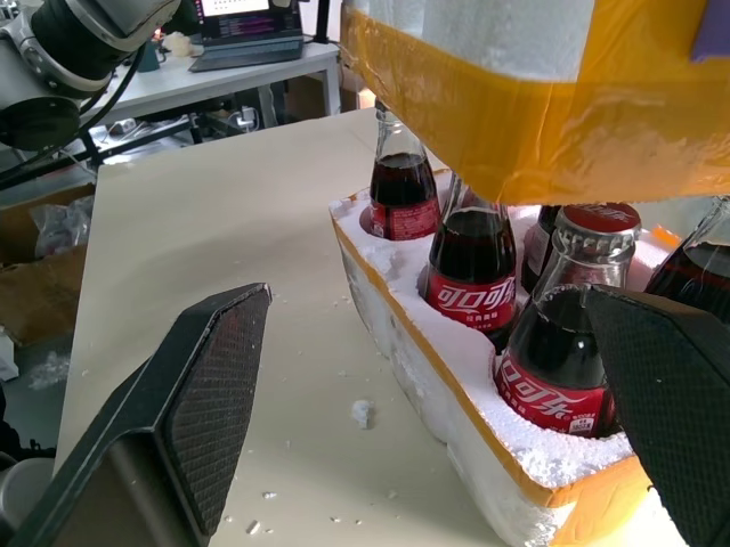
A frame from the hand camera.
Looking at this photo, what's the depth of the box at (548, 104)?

About 9.0 cm.

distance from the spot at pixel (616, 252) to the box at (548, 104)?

About 8.5 cm.

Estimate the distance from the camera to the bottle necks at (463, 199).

About 22.6 cm.

